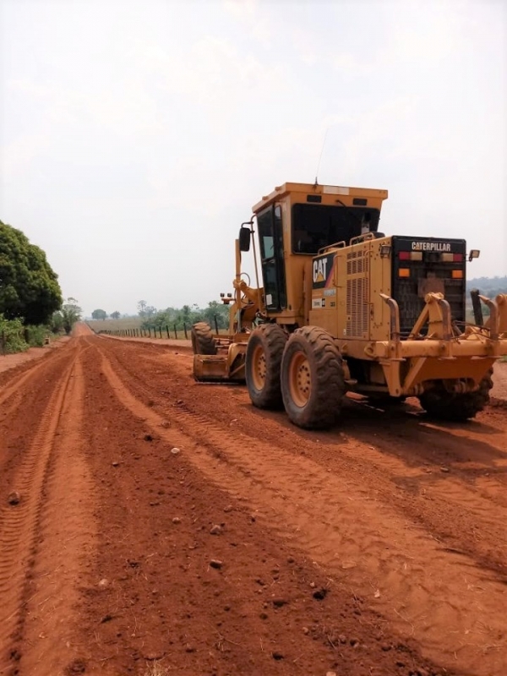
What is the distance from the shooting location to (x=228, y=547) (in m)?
3.48

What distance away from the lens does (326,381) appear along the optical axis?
6262mm

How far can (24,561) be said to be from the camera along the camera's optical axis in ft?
11.6

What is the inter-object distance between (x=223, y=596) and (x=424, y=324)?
4.32 m

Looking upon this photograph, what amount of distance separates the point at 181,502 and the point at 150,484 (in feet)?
1.89

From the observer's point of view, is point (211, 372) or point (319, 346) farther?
point (211, 372)

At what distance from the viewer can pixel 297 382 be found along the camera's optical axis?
718 centimetres

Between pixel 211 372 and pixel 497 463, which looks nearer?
pixel 497 463

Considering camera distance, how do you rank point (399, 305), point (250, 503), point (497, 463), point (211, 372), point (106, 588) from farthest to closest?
1. point (211, 372)
2. point (399, 305)
3. point (497, 463)
4. point (250, 503)
5. point (106, 588)

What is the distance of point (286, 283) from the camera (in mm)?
8617

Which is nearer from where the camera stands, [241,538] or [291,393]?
[241,538]

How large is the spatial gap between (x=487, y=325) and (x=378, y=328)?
3.95 ft

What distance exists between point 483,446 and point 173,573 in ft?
13.4

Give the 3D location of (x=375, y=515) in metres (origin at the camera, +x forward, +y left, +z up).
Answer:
(3.92, -0.91, -1.32)

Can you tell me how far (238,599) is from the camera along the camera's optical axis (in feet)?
9.48

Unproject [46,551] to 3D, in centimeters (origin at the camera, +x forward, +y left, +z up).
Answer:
(363, 143, -147)

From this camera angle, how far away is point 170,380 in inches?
468

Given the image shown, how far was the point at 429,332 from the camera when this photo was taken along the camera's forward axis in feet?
19.2

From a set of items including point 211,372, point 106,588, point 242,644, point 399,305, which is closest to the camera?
point 242,644

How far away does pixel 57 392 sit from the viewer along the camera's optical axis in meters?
11.0

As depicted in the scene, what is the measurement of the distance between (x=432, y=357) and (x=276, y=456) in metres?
1.95

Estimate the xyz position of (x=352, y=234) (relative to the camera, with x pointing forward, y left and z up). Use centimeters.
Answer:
(857, -162, 168)

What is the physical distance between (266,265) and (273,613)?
7183 mm
